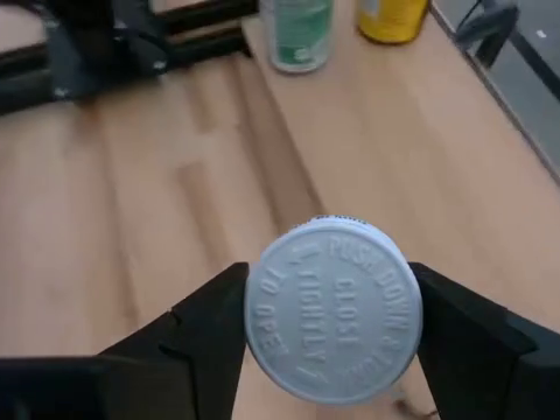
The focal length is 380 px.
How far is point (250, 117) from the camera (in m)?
0.415
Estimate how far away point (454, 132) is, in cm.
34.9
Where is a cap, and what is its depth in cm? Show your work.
Position in the image: (331, 314)
Edges: (288, 232), (377, 393)
Apparent span = √((377 - 288)² + (393 - 232)²) = 184 px
Actual span ≈ 4.4 cm
Distance = focal length · actual span / apparent span = 380 · 4.4 / 184 = 9.1 cm
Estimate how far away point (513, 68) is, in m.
1.563
